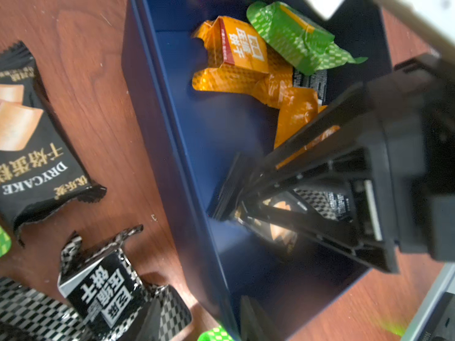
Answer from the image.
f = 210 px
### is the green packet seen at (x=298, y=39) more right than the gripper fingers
Yes

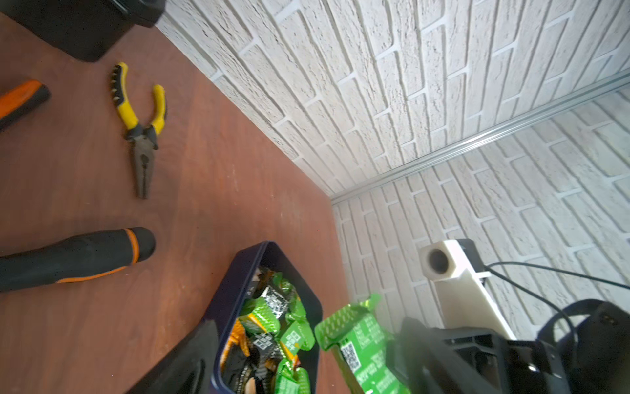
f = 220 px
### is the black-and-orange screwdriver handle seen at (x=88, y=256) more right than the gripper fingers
No

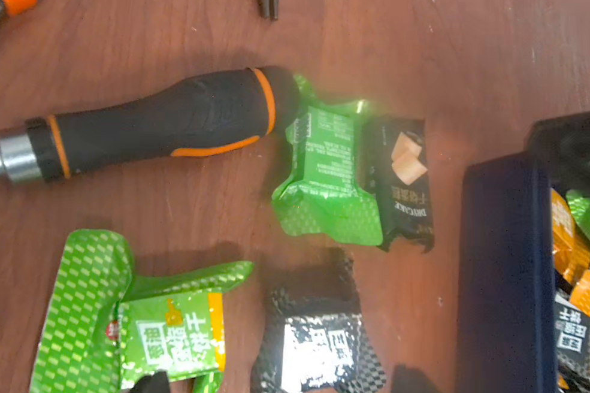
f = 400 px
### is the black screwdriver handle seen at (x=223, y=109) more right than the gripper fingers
No

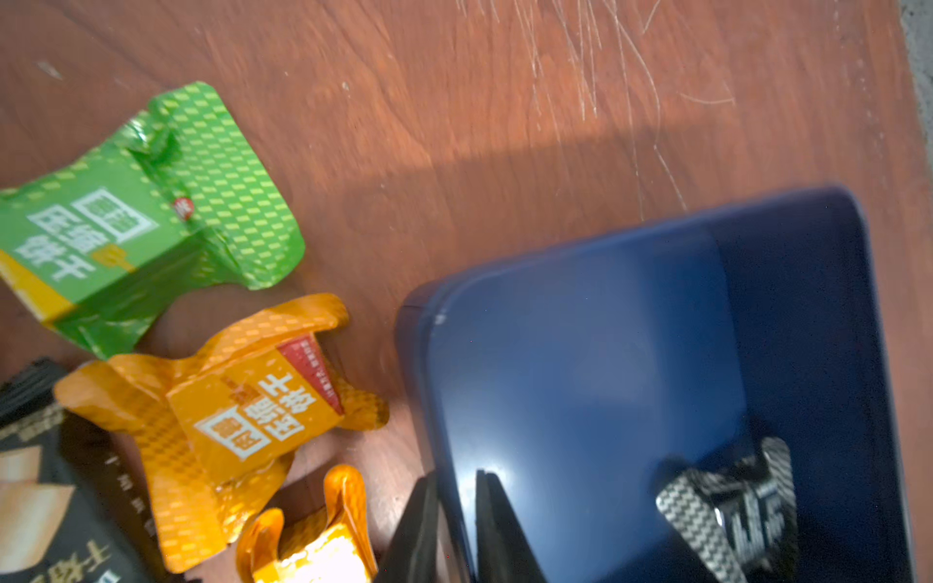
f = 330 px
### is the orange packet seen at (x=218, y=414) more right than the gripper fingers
No

